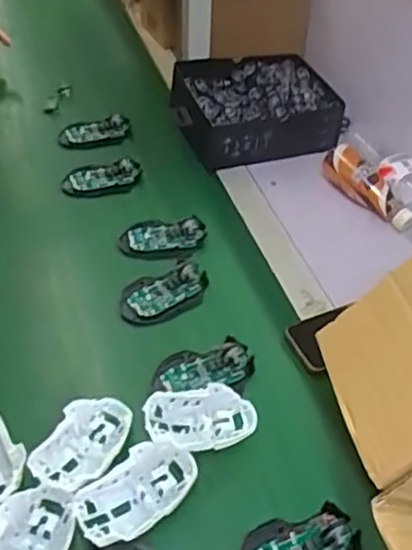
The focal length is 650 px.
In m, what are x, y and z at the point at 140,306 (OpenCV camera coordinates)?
(-0.078, 0.037, 0.800)

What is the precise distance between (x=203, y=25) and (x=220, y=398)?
2.183 feet

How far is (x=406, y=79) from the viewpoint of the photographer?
4.138 ft

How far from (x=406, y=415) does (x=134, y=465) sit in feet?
0.87

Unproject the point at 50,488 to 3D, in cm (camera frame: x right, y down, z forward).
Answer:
(-13.9, 19.3, 61.8)

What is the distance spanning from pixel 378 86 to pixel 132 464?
958 millimetres

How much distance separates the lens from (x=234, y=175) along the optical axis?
1.01 meters

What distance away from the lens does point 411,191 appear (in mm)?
960

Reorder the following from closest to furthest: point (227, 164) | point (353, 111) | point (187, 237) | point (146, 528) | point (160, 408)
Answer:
1. point (146, 528)
2. point (160, 408)
3. point (187, 237)
4. point (227, 164)
5. point (353, 111)

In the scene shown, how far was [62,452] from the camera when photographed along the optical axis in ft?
2.16

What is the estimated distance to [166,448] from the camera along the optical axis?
0.65 metres

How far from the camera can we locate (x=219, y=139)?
96.7 cm

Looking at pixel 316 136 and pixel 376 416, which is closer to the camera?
pixel 376 416

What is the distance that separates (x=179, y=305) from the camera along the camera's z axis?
81.1cm

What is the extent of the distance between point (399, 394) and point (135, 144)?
2.338 ft

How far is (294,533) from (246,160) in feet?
1.89

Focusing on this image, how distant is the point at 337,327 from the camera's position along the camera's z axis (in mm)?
612

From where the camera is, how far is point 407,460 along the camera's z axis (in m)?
0.48

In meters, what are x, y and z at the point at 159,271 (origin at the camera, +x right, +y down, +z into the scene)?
(-0.058, -0.005, 0.843)

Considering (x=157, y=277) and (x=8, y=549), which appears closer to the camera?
(x=8, y=549)

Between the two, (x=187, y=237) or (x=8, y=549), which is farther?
(x=187, y=237)

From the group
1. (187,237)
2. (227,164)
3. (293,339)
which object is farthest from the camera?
(227,164)

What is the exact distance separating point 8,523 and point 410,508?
1.132ft
